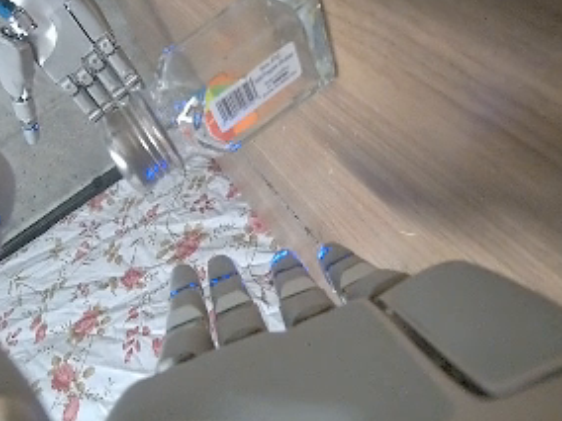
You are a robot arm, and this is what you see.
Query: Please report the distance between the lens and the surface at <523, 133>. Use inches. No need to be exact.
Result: 5 inches
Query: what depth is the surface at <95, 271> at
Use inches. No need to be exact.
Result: 35 inches
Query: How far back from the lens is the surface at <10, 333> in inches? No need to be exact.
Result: 34 inches
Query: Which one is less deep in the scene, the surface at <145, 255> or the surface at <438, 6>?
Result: the surface at <438, 6>
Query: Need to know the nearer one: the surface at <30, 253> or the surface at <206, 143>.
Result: the surface at <206, 143>
